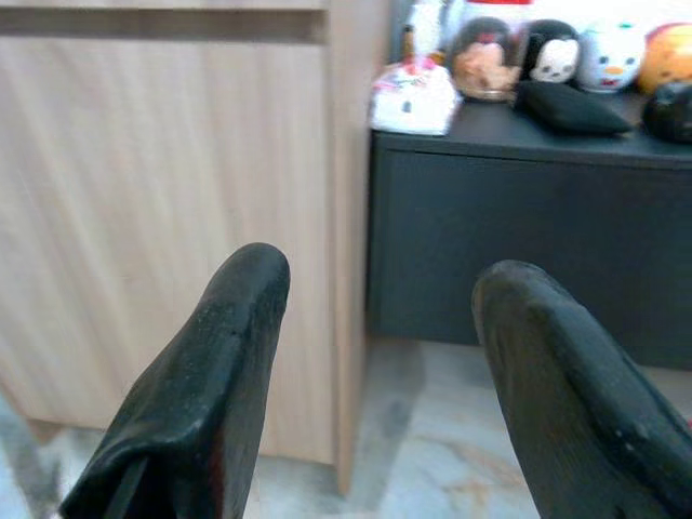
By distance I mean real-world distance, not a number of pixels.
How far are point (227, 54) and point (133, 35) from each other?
0.250ft

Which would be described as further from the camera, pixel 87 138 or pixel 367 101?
pixel 367 101

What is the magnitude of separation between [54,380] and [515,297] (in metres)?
0.756

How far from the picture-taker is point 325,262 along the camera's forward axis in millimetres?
447

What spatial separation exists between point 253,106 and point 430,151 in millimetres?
251

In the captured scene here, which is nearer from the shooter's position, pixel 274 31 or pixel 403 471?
pixel 274 31

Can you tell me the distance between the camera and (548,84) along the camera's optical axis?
2.152ft

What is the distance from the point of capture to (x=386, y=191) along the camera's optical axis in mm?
577

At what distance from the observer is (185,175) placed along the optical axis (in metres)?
0.411

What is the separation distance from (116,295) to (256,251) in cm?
49.7

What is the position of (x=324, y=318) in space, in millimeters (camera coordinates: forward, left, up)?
(496, 27, -68)

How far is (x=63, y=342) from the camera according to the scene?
593mm

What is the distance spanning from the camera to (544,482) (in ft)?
0.236

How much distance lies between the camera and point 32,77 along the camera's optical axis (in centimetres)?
37.7

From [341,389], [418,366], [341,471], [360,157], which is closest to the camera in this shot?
[360,157]

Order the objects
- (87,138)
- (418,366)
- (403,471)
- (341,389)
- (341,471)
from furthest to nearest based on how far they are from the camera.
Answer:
(418,366)
(403,471)
(341,471)
(341,389)
(87,138)

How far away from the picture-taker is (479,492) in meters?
0.741

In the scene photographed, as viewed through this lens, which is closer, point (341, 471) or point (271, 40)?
point (271, 40)

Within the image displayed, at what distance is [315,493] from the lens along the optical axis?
0.735 metres

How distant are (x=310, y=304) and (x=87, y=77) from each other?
0.964ft

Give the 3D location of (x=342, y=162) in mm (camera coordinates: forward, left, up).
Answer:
(384, 6, 82)

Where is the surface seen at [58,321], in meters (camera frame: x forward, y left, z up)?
(0.569, 0.375, -0.083)

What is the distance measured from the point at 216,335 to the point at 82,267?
0.525 m
